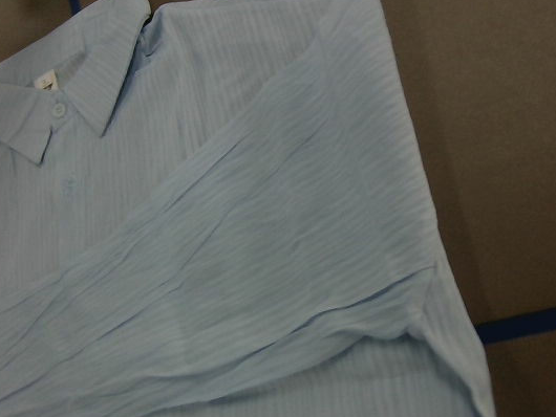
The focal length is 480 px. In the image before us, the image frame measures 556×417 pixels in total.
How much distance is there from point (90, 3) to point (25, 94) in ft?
0.315

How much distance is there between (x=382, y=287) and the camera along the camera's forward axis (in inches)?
9.67

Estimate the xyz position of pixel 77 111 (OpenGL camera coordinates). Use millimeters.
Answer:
(-160, 77, -392)

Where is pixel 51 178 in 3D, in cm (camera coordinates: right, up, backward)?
(-17.9, 2.4, -38.8)

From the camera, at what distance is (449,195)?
25.3cm

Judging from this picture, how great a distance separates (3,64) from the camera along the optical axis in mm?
451

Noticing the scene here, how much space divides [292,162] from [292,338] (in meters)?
0.104

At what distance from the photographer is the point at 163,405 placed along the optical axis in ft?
0.964

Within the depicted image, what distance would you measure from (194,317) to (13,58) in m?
0.315

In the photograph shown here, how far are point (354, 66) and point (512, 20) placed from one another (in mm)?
87

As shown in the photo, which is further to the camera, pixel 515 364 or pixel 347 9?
pixel 347 9

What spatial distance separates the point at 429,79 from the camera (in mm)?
273

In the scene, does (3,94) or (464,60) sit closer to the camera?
(464,60)

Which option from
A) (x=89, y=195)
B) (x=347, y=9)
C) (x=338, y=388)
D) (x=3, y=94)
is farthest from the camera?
(x=3, y=94)

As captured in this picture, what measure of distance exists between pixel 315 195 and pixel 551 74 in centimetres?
13.7

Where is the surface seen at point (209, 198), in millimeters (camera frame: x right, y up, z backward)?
(-44, 6, -315)

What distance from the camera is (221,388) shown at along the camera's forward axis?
277 millimetres

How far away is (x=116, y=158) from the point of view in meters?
0.362

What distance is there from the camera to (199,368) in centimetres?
28.3

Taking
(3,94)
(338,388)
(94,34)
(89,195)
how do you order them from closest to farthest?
1. (338,388)
2. (89,195)
3. (94,34)
4. (3,94)

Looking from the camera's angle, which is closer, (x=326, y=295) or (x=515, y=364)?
(x=515, y=364)

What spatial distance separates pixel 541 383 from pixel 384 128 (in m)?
0.146

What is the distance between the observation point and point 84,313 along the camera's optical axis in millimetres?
337
